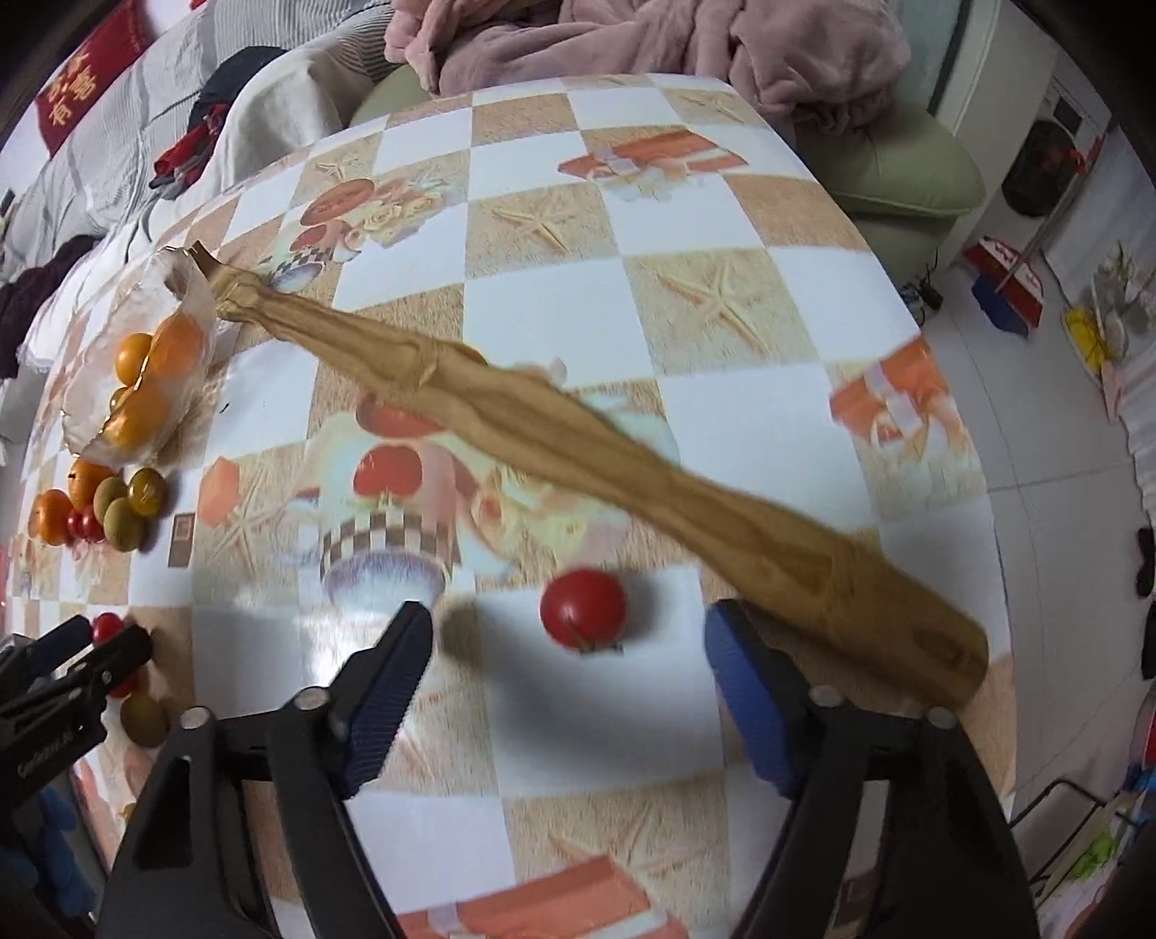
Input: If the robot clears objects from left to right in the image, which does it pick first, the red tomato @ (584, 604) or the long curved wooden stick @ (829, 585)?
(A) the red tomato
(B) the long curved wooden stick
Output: (A) the red tomato
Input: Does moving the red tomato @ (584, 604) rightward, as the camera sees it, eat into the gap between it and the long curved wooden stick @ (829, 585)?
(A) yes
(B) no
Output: (A) yes
